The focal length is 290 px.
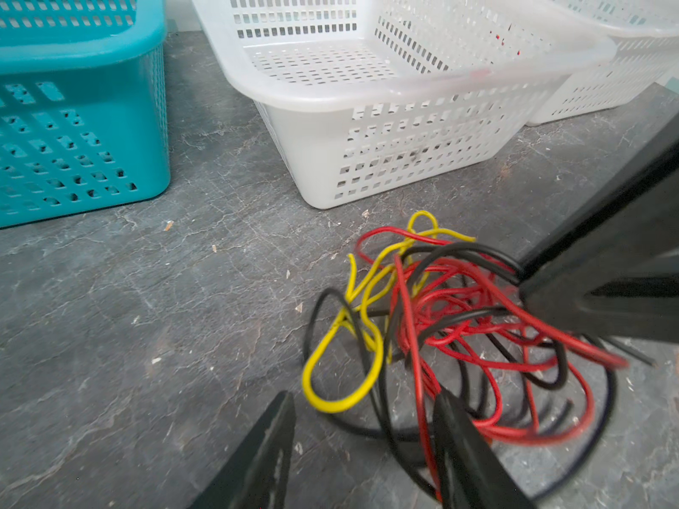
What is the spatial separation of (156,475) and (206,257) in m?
0.11

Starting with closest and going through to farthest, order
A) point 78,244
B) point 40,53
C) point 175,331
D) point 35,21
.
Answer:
point 40,53 < point 175,331 < point 78,244 < point 35,21

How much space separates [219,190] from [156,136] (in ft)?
0.17

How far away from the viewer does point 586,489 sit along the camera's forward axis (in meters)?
0.13

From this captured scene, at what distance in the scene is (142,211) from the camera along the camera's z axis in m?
0.22

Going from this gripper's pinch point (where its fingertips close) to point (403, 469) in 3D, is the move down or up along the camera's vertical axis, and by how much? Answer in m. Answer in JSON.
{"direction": "down", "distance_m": 0.046}

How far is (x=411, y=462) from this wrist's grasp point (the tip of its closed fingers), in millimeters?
65

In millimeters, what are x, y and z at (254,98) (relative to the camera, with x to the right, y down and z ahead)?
(-33, -59, 116)

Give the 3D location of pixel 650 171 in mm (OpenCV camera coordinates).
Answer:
(76, -19, 62)

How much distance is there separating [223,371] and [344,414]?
67 mm

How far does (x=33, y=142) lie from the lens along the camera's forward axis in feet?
0.51

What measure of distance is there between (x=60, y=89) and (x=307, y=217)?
0.14 metres

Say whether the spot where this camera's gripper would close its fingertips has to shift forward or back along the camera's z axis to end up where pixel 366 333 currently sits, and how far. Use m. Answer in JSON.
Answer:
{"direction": "forward", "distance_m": 0.067}

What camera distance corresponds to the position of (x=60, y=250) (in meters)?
0.20

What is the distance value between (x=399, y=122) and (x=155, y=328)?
0.17 m

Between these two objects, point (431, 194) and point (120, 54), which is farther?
point (431, 194)

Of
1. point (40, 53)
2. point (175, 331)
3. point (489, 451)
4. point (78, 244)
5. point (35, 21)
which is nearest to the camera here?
point (489, 451)

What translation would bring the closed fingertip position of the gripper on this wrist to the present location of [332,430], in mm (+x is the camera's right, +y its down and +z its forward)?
(-10, 33, 48)

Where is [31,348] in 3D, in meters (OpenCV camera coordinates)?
(-0.157, 0.045, 0.162)

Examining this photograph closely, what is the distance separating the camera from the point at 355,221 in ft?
0.72

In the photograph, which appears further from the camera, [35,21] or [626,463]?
[35,21]

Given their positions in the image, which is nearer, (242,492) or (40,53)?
(242,492)

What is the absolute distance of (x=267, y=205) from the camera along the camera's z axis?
0.736 feet

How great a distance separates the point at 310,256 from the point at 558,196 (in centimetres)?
23.3

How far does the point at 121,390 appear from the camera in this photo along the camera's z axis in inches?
5.99

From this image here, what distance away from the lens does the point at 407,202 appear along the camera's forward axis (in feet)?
0.77

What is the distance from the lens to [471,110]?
17.2cm
